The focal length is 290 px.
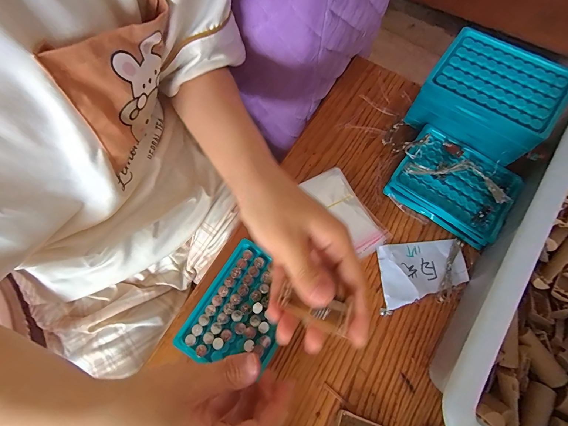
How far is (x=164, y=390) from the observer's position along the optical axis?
0.18m

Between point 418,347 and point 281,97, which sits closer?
point 418,347

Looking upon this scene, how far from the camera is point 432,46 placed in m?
1.06

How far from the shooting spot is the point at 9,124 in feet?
0.62

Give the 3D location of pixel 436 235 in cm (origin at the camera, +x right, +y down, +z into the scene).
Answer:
(18.1, 2.7, 34.9)

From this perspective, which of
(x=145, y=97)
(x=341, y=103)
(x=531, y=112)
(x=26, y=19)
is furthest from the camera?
(x=341, y=103)

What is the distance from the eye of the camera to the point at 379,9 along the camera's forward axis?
1.258 feet

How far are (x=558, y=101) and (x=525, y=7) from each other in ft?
3.58

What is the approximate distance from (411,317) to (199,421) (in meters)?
0.24

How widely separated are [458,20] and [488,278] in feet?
3.54

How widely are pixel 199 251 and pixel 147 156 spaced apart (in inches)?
5.29

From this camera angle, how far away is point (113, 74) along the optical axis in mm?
206

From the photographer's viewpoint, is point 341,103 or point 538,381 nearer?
point 538,381

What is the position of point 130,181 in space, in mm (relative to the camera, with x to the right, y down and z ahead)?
(-148, -31, 284)

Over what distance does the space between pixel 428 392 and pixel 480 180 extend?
239mm

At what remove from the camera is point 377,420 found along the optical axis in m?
0.29

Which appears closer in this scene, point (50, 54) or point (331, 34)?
point (50, 54)

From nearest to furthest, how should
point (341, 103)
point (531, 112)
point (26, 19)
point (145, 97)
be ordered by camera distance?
point (26, 19) → point (145, 97) → point (531, 112) → point (341, 103)

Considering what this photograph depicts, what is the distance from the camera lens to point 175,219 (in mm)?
344

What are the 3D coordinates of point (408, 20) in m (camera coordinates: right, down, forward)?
(0.464, -0.719, 1.099)

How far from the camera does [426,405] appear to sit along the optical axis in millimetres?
300

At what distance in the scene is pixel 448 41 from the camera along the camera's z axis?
1.04m

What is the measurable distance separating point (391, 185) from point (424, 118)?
9.3 cm
